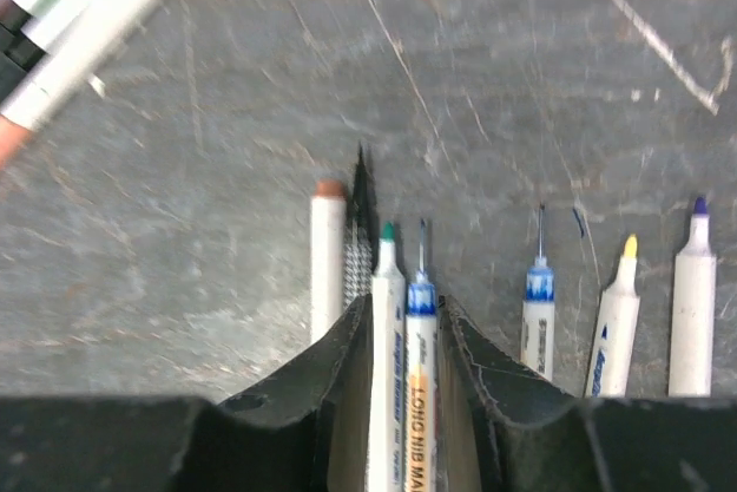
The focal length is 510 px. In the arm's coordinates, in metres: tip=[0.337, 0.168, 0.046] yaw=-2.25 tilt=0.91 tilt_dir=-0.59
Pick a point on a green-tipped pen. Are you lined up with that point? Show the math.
Green-tipped pen: at (387, 317)
Where the gripper would land if it went straight down: (418, 296)
Offset right in the image ≈ -0.011 m
Offset up in the image ≈ -0.007 m
Image right, in the arm's axes = (cos(yaw), sin(yaw)) = (cos(-2.25), sin(-2.25)) = (-0.628, -0.778)
Image up, in the arm's axes = (-sin(yaw), cos(yaw)) = (0.778, -0.628)
Move = offset right × image right + offset up × image up = -0.011 × (-0.628, -0.778) + (-0.007) × (0.778, -0.628) = (0.001, 0.013) m
Goal = tip + move = (0.337, 0.168) + (0.001, 0.013) = (0.338, 0.181) m
Distance to move = √(0.001² + 0.013²) = 0.013 m
Lined up (within 0.02 m)? 0.013 < 0.02, so yes
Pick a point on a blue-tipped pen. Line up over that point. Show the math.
Blue-tipped pen: at (420, 341)
Where the gripper would land if it went straight down: (418, 296)
Offset right in the image ≈ 0.001 m
Offset up in the image ≈ -0.016 m
Image right, in the arm's axes = (cos(yaw), sin(yaw)) = (cos(-2.25), sin(-2.25)) = (-0.628, -0.778)
Image up, in the arm's axes = (-sin(yaw), cos(yaw)) = (0.778, -0.628)
Move = offset right × image right + offset up × image up = 0.001 × (-0.628, -0.778) + (-0.016) × (0.778, -0.628) = (-0.013, 0.009) m
Goal = tip + move = (0.337, 0.168) + (-0.013, 0.009) = (0.324, 0.177) m
Distance to move = √((-0.013)² + 0.009²) = 0.016 m
Lined up already (within 0.02 m)? 0.016 < 0.02, so yes
